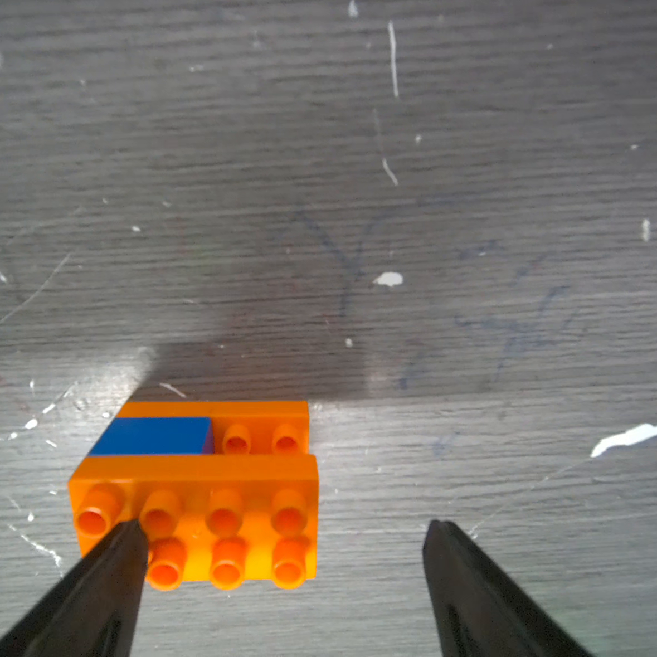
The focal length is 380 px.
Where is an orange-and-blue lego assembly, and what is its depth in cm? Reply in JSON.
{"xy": [209, 470], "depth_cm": 9.1}
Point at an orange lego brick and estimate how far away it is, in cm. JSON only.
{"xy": [261, 428], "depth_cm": 11.1}
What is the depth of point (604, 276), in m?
0.114
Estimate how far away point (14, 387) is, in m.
0.124
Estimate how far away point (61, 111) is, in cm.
10.1
